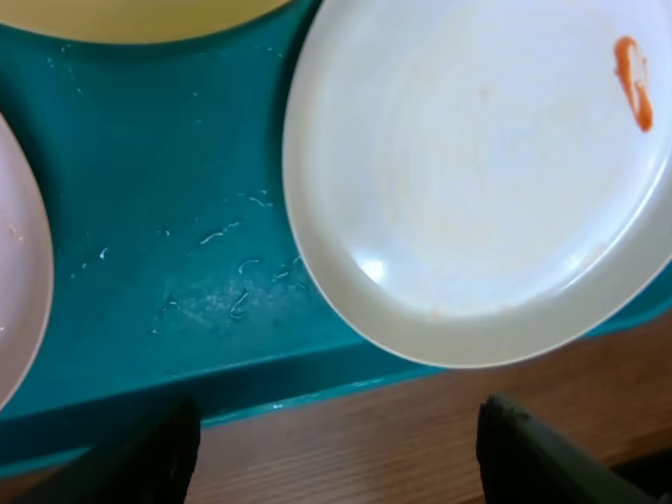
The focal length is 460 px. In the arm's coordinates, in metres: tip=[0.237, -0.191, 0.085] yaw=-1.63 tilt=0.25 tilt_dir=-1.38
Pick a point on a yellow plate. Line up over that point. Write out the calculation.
Yellow plate: pixel (115, 21)
Where the gripper would land: (280, 251)
Error right in the picture ≈ -0.046 m
Error up in the picture ≈ 0.079 m
Picture right, in the arm's axes = (cos(yaw), sin(yaw)) = (cos(-1.63), sin(-1.63)) = (-0.059, -0.998)
Picture up, in the arm's axes = (-sin(yaw), cos(yaw)) = (0.998, -0.059)
Move = error right × picture right + error up × picture up = -0.046 × (-0.059, -0.998) + 0.079 × (0.998, -0.059) = (0.082, 0.041) m
Goal = tip + move = (0.237, -0.191) + (0.082, 0.041) = (0.319, -0.150) m
Length of the move = √(0.082² + 0.041²) = 0.092 m
Lined up already (within 0.02 m)? 0.092 ≥ 0.02, so no
